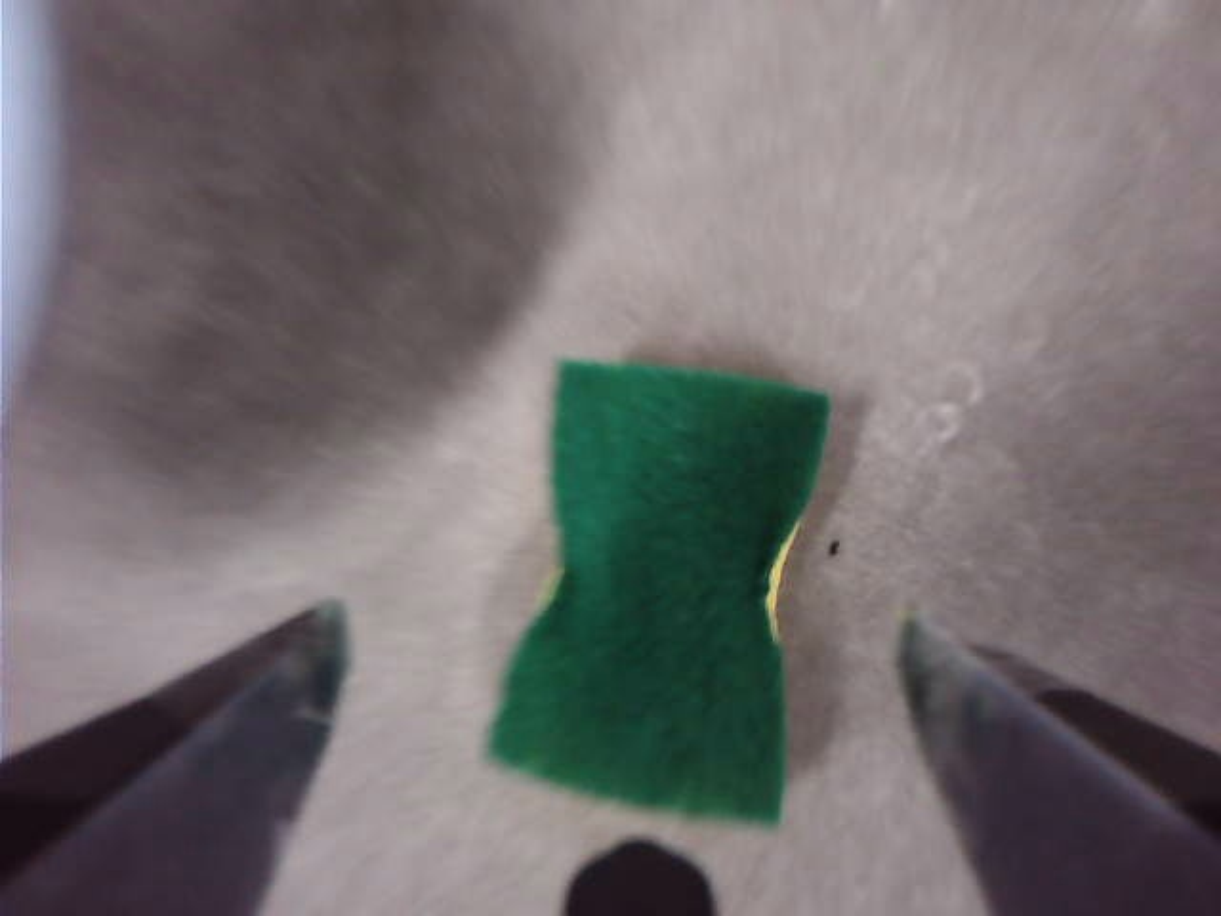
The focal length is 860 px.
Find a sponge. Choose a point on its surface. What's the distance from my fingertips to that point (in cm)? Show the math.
Where the fingertips would meet: at (624, 621), depth ≈ 13.4 cm
Sponge: at (668, 594), depth ≈ 19.9 cm
Forward = object depth - fingertip depth = 19.9 - 13.4 = 6.5 cm
Right of the fingertips ≈ 1.0 cm
Down from the fingertips ≈ 0.6 cm
Distance = √(forward² + right² + down²) = √(6.5² + 1.0² + 0.6²) = 6.6 cm
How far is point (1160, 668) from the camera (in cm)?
21.4
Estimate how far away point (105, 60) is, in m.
0.279
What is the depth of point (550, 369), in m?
0.247
